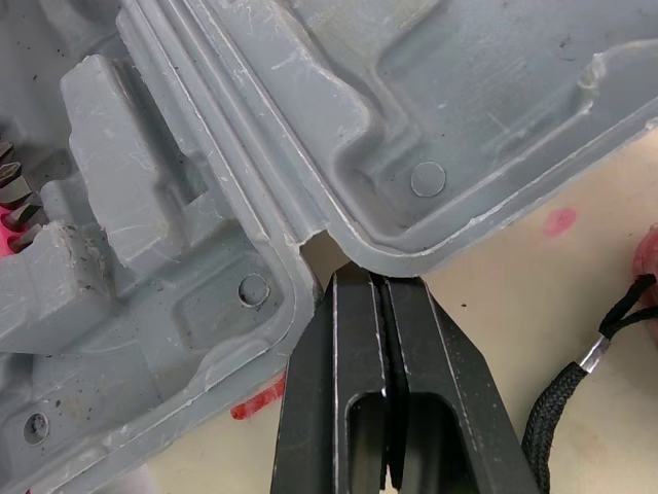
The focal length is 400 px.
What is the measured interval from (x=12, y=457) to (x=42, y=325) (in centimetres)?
4.2

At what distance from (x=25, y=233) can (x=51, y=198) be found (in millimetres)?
13

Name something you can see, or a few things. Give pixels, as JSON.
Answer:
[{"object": "black cord", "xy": [607, 340]}]

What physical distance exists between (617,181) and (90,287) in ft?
0.44

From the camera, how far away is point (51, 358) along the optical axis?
0.11 m

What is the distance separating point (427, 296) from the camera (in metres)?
0.08

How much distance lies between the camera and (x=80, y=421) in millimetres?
108

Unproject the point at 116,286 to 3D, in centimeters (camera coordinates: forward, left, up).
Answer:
(11.0, 6.1, -1.1)

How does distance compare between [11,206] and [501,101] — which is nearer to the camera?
[501,101]

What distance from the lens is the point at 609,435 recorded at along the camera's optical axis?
0.09 meters

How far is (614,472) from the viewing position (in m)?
0.09

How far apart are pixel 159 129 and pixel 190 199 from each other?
26 mm

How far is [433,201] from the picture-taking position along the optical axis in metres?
0.10

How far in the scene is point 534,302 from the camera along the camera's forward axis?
9.2cm

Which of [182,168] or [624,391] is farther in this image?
[182,168]

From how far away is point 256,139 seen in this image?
0.10 m

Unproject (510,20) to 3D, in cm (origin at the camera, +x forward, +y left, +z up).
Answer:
(10.0, -4.5, 5.8)
